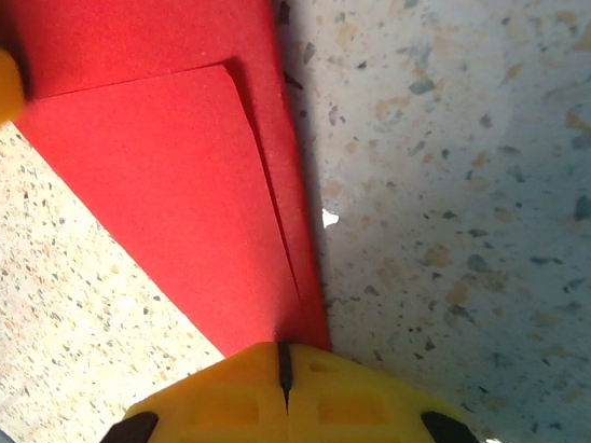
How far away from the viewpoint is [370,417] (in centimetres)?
7.0

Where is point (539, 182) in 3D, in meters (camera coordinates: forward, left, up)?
(0.057, -0.032, 0.005)

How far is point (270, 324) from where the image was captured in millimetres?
92

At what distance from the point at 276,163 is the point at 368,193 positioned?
17mm

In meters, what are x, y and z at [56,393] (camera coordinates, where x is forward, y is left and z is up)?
(0.175, 0.101, -0.073)

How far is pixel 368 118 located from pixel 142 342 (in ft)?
0.316

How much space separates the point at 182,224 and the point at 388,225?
47mm

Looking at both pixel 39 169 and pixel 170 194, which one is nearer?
pixel 170 194

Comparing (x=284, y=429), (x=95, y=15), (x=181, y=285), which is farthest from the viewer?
(x=181, y=285)

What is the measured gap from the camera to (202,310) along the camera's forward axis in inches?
4.04

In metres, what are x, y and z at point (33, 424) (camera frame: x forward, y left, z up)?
(0.207, 0.131, -0.101)

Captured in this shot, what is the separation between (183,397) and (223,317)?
0.108 ft

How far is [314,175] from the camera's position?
7.3cm

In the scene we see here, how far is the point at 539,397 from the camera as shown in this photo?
68 millimetres

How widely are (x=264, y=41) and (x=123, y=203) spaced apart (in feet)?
0.188

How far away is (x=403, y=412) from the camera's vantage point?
0.063 m

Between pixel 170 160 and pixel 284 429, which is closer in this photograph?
pixel 284 429

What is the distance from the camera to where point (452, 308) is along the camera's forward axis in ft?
0.230

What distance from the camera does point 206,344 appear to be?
0.355 feet

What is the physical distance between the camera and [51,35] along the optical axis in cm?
9.2

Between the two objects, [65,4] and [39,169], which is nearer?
[65,4]

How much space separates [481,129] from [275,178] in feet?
0.113

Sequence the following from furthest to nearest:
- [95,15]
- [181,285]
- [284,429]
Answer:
[181,285] > [95,15] > [284,429]
